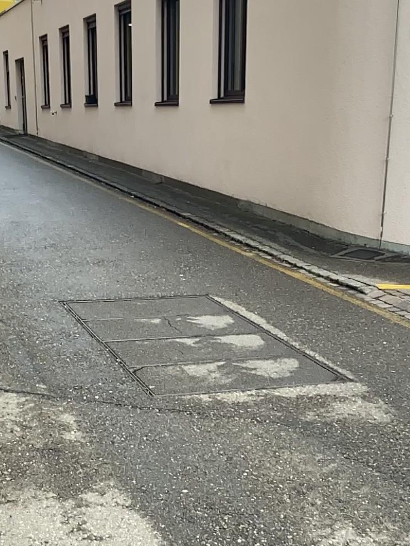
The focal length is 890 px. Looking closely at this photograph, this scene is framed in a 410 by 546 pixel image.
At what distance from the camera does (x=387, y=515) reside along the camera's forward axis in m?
3.34

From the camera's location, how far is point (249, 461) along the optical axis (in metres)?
3.77

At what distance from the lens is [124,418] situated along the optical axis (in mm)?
4173

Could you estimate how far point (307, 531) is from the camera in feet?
10.4

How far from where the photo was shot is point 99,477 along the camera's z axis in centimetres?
351

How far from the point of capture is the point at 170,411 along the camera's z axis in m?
4.33
